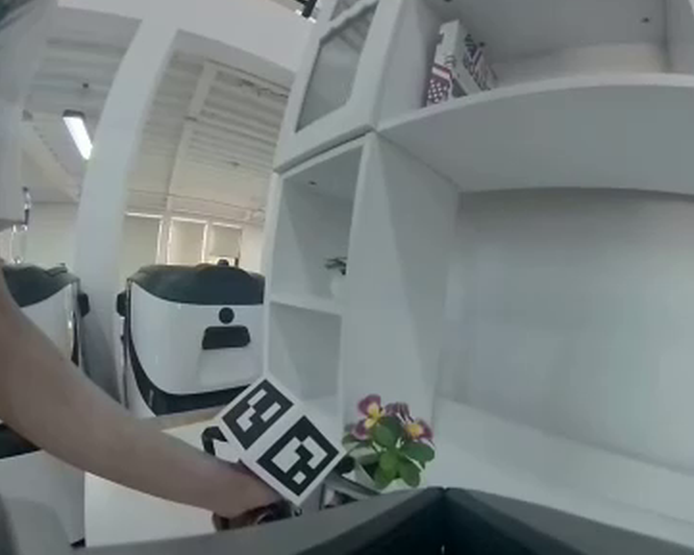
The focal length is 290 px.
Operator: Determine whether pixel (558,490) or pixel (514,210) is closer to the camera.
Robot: That's pixel (558,490).
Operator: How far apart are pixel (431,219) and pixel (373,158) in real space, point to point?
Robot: roughly 0.151 m
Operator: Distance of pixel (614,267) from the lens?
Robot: It's about 0.341 m away.
